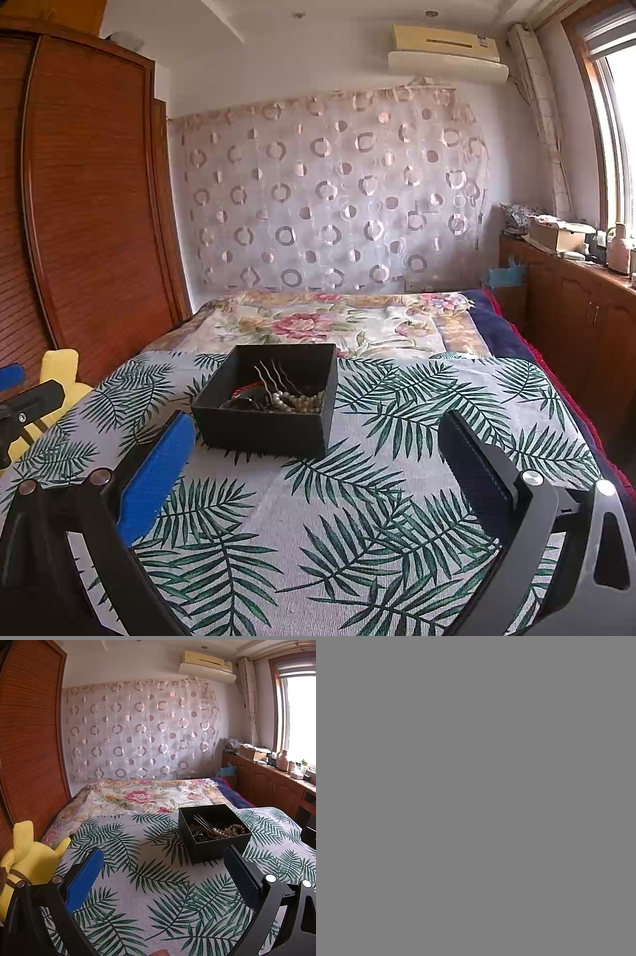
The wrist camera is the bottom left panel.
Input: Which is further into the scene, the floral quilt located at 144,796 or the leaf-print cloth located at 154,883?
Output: The floral quilt
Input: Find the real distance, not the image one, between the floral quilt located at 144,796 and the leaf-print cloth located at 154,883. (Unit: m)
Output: 1.04 m
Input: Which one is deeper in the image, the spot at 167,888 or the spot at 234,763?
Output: The spot at 234,763
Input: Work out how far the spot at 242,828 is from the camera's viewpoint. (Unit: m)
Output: 0.28 m
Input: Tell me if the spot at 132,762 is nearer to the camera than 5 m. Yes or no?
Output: Yes
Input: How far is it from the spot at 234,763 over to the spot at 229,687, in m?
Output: 1.33 m
